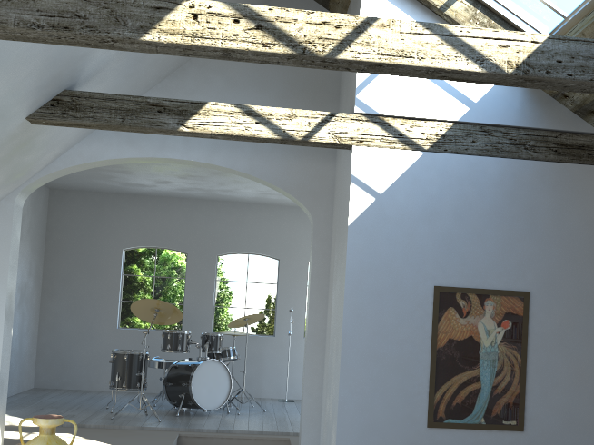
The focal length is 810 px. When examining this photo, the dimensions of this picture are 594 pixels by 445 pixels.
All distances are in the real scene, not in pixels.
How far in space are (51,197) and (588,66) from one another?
9624 millimetres

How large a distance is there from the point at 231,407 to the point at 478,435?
18.0 ft

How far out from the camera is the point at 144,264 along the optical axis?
1232 cm

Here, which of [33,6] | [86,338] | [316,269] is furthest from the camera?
[86,338]

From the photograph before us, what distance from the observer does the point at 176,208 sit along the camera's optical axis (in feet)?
40.5

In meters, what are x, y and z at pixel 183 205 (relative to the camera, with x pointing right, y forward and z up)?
(-1.70, 12.34, 0.25)

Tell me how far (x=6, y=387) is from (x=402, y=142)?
405 cm

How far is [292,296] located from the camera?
1228cm

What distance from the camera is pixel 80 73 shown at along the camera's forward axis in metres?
5.90

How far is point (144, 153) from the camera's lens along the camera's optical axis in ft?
23.6

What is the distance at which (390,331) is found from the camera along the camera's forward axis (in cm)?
588

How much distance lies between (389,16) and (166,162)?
247 centimetres

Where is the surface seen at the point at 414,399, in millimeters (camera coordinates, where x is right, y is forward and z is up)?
(866, 5837, -1302)

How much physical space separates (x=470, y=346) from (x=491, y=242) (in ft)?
2.64

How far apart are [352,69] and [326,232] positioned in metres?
3.13

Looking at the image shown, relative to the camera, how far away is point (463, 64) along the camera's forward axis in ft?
13.4

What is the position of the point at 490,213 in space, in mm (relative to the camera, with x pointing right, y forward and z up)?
(1458, 6017, 66)

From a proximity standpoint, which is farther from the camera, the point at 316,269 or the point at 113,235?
the point at 113,235

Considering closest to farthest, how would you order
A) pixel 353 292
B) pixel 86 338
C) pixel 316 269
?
pixel 353 292, pixel 316 269, pixel 86 338

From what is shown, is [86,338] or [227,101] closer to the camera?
[227,101]

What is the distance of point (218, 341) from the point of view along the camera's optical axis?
33.5 feet

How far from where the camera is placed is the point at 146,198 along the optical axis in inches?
485

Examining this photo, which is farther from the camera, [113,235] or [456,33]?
[113,235]
